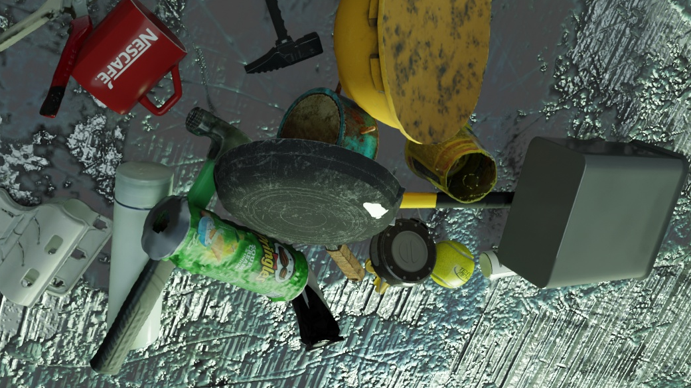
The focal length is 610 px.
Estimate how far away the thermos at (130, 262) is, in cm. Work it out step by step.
Opposite edges: (148, 162), (131, 349)
Real size across the line of sight ~ 22.8 cm
Size in the image = sqrt((148 - 131)**2 + (349 - 162)**2) = 188 px
Depth = focal length * real size / size in the image = 610 * 22.8 / 188 = 74.0 cm
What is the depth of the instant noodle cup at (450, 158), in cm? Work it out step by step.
Opposite edges: (406, 163), (495, 163)
Real size across the line of sight ~ 11.4 cm
Size in the image = 495 - 406 = 89 px
Depth = focal length * real size / size in the image = 610 * 11.4 / 89 = 78.1 cm
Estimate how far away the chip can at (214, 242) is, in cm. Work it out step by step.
Opposite edges: (145, 220), (309, 278)
Real size across the line of sight ~ 20.0 cm
Size in the image = sqrt((309 - 145)**2 + (278 - 220)**2) = 174 px
Depth = focal length * real size / size in the image = 610 * 20.0 / 174 = 70.1 cm
